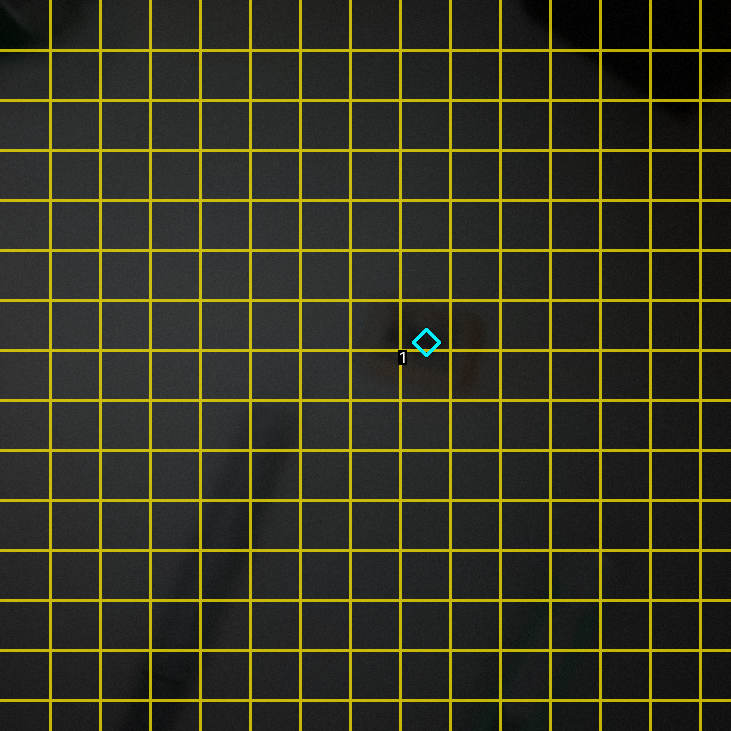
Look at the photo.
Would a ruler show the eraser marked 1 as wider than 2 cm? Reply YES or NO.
YES
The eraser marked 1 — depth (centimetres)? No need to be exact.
approximately 32 cm
